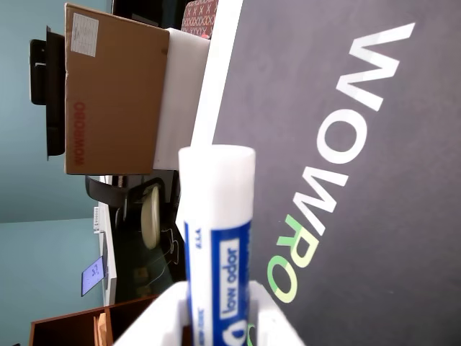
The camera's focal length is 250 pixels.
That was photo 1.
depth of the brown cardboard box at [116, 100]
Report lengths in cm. The depth is 67.1 cm.
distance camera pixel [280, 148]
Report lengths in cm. Close to 23.7 cm.
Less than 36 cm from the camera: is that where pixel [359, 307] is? Yep
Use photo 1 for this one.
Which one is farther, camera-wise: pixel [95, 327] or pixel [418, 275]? Probably pixel [95, 327].
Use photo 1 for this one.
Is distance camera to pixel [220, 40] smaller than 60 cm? Yep
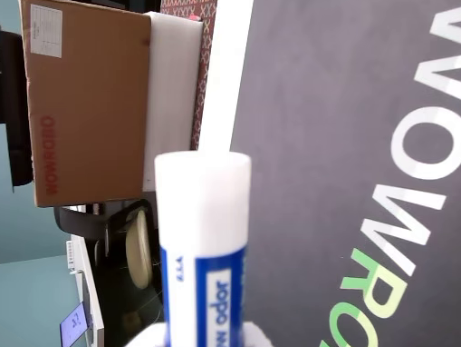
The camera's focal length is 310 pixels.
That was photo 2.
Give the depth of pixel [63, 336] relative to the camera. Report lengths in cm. Approximately 203.1 cm.
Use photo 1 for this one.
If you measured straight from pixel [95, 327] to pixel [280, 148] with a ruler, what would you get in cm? It's about 205.6 cm.
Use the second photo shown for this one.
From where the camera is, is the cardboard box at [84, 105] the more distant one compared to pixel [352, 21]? Yep
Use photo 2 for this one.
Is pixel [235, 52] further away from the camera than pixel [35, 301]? Nope
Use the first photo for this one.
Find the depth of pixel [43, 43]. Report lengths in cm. It's about 57.3 cm away.
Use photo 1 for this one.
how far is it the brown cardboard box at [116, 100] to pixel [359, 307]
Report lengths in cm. ~70.0 cm
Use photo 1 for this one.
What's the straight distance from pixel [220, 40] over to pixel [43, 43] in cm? The distance is about 48.4 cm.
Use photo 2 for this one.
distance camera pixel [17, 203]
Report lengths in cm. The camera is 273.9 cm from pixel [17, 203].
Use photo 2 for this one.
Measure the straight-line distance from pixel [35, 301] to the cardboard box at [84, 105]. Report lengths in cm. Close to 264.6 cm.
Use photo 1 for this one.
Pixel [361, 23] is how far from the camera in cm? The camera is 17.0 cm from pixel [361, 23].
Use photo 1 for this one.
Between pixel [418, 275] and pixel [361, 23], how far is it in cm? They're about 16.3 cm apart.
